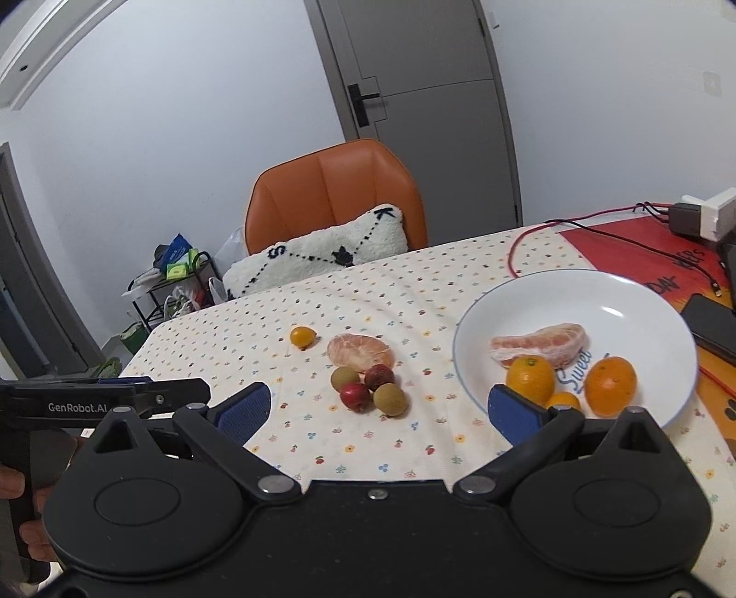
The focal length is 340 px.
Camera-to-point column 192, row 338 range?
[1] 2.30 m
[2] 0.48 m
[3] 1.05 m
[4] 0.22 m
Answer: 2
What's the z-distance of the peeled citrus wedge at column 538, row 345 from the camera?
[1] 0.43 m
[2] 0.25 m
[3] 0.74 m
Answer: 2
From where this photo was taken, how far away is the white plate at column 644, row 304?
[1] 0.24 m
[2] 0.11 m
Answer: 1
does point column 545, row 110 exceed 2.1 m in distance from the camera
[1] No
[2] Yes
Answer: 1
